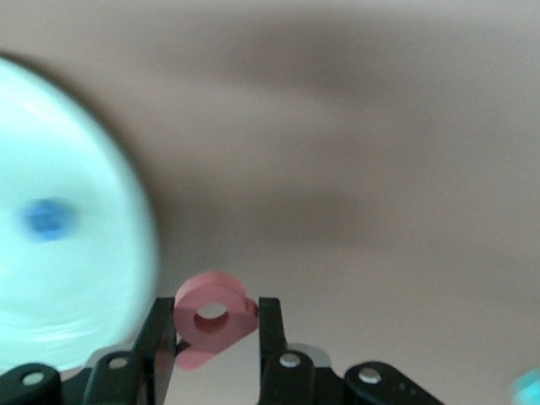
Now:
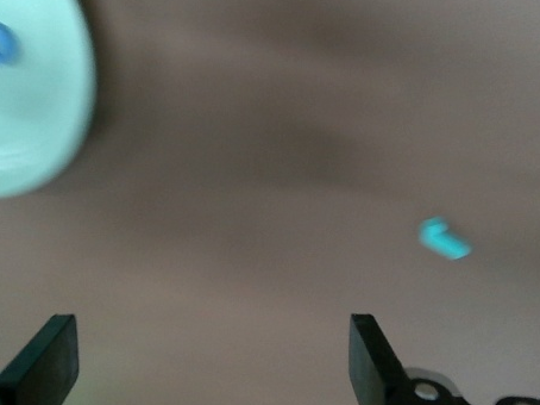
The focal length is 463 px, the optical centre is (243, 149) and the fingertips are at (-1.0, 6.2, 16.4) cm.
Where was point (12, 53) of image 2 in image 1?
[70, 220]
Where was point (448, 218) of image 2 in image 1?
out of view
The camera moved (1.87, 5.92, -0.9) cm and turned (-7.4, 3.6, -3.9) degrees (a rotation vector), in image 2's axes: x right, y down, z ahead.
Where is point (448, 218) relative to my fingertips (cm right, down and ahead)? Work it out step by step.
Match in image 1: out of view, so can't triangulate
Depth ≈ 29.1 cm
Right of the camera = (x − centre x) × depth / focal length = (448 − 243) × 29.1 / 463 = 12.9 cm
Down from the camera = (y − centre y) × depth / focal length = (218 − 149) × 29.1 / 463 = 4.3 cm
Offset = (right, down, depth) − fingertips = (12.9, 4.3, 29.1) − (-1.0, 6.2, 16.4) = (13.9, -1.9, 12.7) cm
If I closed now, would that point be between the fingertips? no
